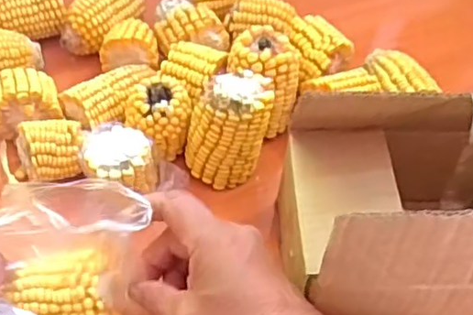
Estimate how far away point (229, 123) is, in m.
0.398
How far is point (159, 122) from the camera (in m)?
0.421
